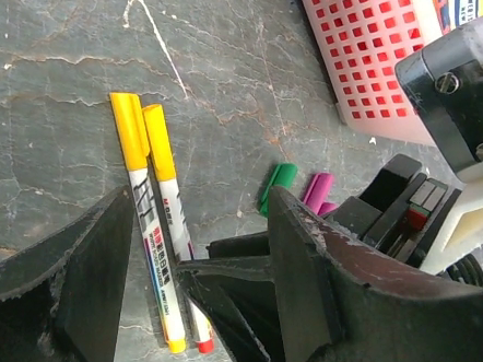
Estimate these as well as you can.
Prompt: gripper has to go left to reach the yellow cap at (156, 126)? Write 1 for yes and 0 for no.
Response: 1

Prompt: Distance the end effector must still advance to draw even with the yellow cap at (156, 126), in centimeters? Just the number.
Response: 7

